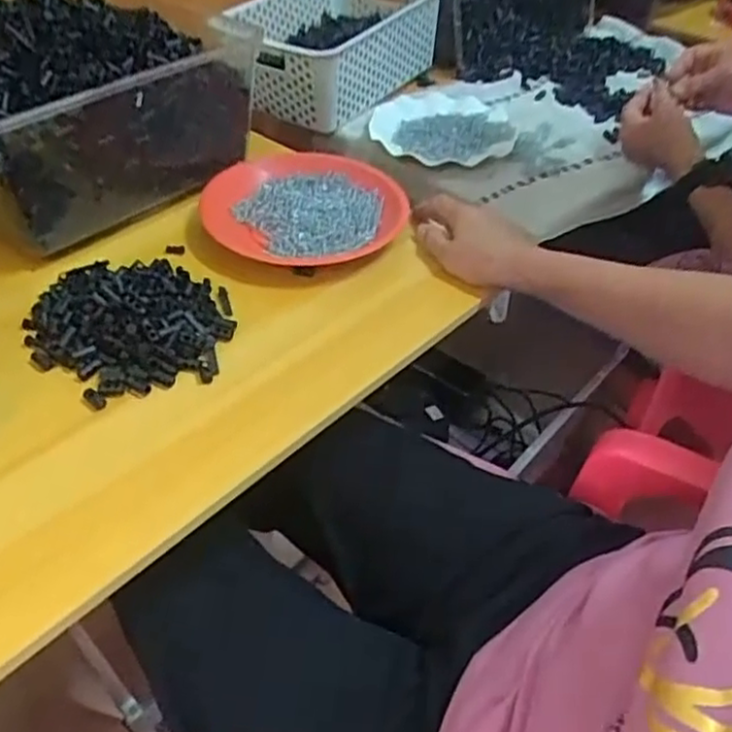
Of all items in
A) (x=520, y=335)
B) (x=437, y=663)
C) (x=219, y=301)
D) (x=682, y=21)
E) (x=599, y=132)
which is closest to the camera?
(x=437, y=663)

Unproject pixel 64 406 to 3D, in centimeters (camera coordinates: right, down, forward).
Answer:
(-22.2, 3.0, 52.3)

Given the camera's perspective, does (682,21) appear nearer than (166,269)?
No

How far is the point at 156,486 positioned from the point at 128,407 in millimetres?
76

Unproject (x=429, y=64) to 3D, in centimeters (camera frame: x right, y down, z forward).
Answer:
(9.3, -44.1, 103.5)

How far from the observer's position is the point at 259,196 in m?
0.717

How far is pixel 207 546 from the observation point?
57.0 cm

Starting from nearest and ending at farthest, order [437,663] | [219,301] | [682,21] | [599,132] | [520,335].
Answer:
[437,663]
[219,301]
[520,335]
[599,132]
[682,21]

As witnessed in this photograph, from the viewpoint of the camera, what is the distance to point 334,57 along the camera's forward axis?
2.772ft

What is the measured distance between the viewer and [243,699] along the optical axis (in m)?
0.503

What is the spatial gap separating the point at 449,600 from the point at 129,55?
2.029 feet

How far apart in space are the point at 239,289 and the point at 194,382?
107 mm

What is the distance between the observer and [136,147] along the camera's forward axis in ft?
2.138

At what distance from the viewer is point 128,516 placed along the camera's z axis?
0.458 m

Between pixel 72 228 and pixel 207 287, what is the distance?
0.461 ft

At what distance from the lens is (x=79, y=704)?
0.886 meters

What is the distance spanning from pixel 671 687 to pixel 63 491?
38.0 centimetres

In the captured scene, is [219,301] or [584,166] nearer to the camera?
[219,301]

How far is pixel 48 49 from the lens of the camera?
0.668m

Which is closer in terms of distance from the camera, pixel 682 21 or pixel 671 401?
pixel 671 401

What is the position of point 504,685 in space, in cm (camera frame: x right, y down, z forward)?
(7.9, 18.4, 40.7)

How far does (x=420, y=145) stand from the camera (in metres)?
0.842

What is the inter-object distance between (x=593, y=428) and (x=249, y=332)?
1.589 feet
